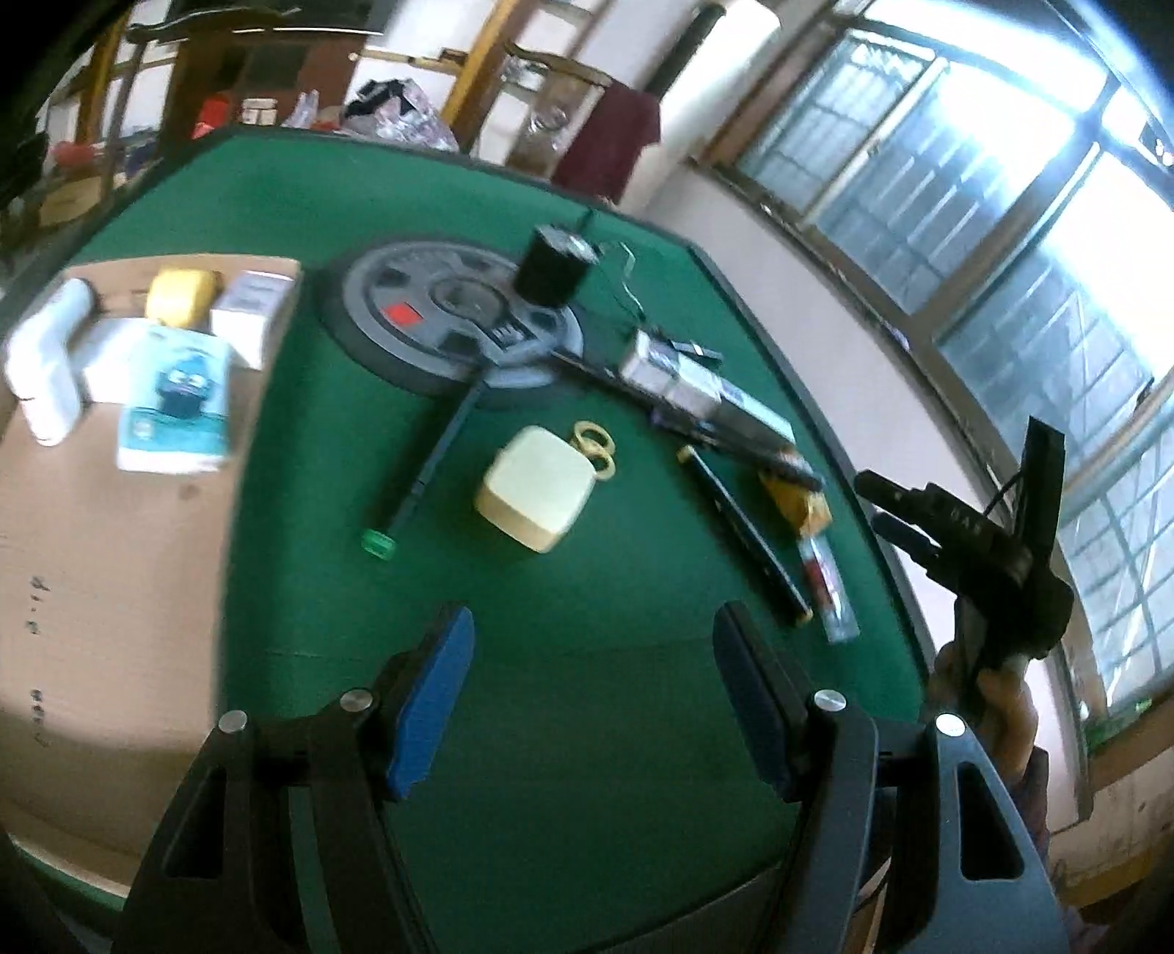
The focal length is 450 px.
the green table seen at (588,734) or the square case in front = green table
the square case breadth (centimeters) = 4.7
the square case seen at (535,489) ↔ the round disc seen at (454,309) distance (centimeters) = 16.8
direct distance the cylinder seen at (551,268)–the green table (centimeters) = 31.5
